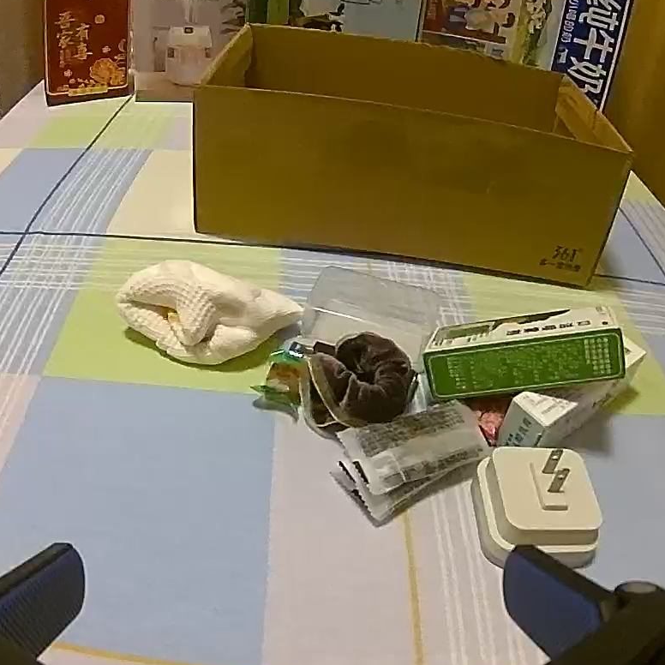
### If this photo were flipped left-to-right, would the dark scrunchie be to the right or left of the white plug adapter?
right

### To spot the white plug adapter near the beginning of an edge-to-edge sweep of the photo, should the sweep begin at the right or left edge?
right

